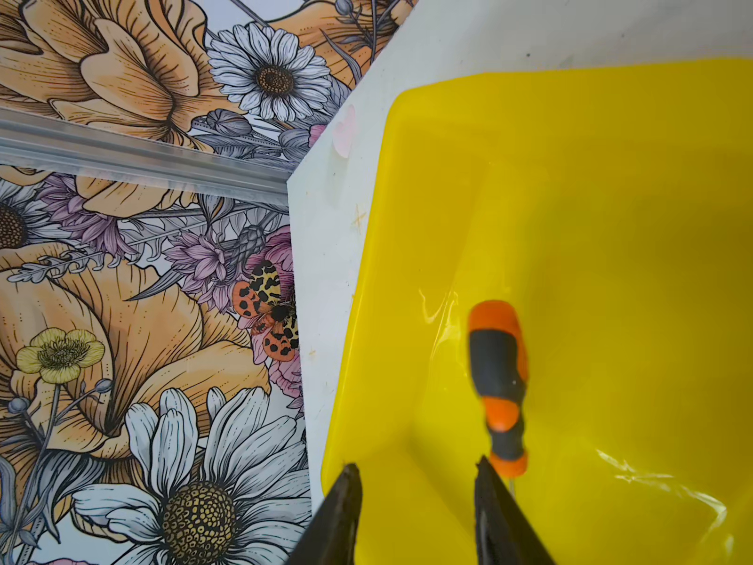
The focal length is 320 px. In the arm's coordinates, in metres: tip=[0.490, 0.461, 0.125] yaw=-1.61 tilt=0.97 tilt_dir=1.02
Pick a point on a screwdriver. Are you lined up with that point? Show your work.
Screwdriver: at (499, 363)
Where the gripper would land, going straight down: (578, 395)
Gap right in the picture: about -0.009 m
Gap up in the picture: about 0.022 m
Picture right, in the arm's axes = (cos(yaw), sin(yaw)) = (cos(-1.61), sin(-1.61)) = (-0.039, -0.999)
Picture up, in the arm's axes = (-sin(yaw), cos(yaw)) = (0.999, -0.039)
Move = gap right * picture right + gap up * picture up = -0.009 * (-0.039, -0.999) + 0.022 * (0.999, -0.039) = (0.022, 0.008) m
Target = tip + move = (0.490, 0.461) + (0.022, 0.008) = (0.512, 0.469) m
Distance to move = sqrt(0.022^2 + 0.008^2) = 0.023 m
Lined up (within 0.02 m)? 0.023 >= 0.02, so no
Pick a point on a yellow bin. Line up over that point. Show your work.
Yellow bin: at (656, 203)
Where the gripper would land, going straight down: (578, 395)
Gap right in the picture: about 0.032 m
Gap up in the picture: about 0.084 m
Picture right, in the arm's axes = (cos(yaw), sin(yaw)) = (cos(-1.61), sin(-1.61)) = (-0.039, -0.999)
Picture up, in the arm's axes = (-sin(yaw), cos(yaw)) = (0.999, -0.039)
Move = gap right * picture right + gap up * picture up = 0.032 * (-0.039, -0.999) + 0.084 * (0.999, -0.039) = (0.083, -0.035) m
Target = tip + move = (0.490, 0.461) + (0.083, -0.035) = (0.573, 0.426) m
Distance to move = sqrt(0.083^2 + (-0.035)^2) = 0.090 m
Lined up before the move (within 0.02 m)? 0.090 >= 0.02, so no
